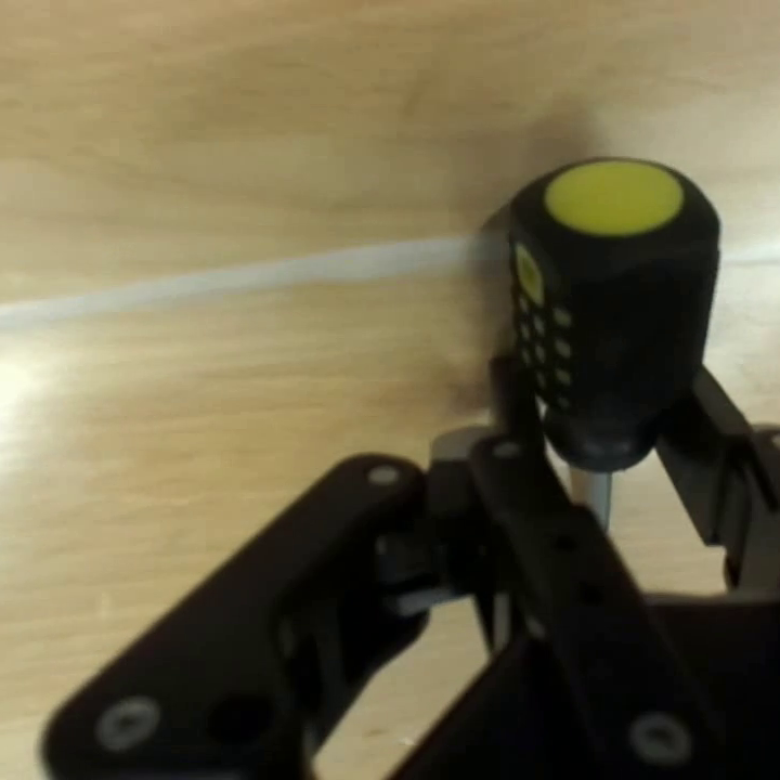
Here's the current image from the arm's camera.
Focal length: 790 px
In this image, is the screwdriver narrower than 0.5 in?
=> No
